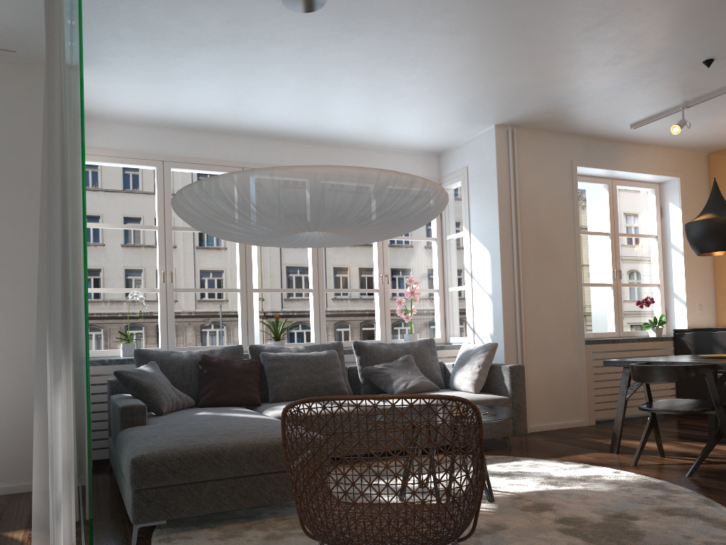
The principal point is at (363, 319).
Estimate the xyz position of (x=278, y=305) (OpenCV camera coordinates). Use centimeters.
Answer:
(-756, -126, 5592)

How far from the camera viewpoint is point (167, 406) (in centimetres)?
421

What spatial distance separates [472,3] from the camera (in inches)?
141

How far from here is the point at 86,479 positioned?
1710 millimetres

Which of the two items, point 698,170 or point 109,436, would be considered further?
point 698,170

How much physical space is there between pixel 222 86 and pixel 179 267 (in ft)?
184

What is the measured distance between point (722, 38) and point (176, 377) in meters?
4.41

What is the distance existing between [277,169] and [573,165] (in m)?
4.19

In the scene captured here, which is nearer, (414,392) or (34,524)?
(34,524)

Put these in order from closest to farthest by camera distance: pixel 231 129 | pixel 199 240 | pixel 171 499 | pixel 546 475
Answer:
1. pixel 171 499
2. pixel 546 475
3. pixel 231 129
4. pixel 199 240

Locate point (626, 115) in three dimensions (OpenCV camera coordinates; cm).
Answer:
(233, -180, 554)

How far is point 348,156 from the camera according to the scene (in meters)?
6.09

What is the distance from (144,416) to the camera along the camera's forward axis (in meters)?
3.72

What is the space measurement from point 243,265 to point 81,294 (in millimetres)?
3573

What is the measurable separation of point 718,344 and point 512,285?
7.10 feet

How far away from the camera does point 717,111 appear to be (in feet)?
18.1

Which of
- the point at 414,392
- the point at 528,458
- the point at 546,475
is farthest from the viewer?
the point at 414,392

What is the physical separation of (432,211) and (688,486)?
2.13 m

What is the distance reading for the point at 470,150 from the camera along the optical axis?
237 inches

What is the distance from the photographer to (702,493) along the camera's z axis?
3.38 m

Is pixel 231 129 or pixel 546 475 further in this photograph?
pixel 231 129

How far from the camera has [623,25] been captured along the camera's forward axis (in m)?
3.90

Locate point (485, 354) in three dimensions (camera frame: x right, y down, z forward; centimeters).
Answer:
(99, 28, 509)
